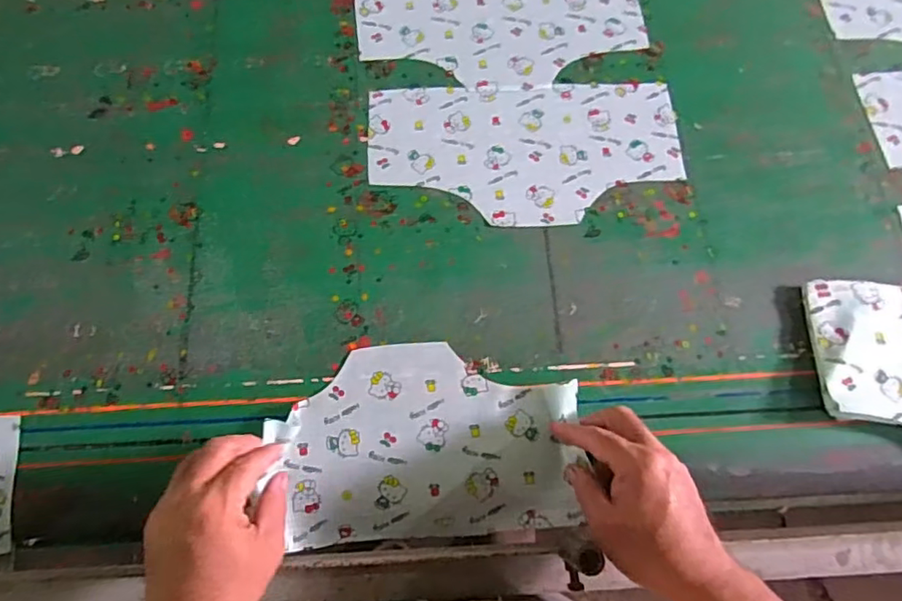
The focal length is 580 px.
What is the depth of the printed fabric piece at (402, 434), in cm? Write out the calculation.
Opposite edges: (262, 438), (577, 411)
True span: about 28.2 cm
Apparent span = sqrt((577 - 262)^2 + (438 - 411)^2) = 316 px
Depth = focal length * true span / apparent span = 580 * 28.2 / 316 = 51.8 cm
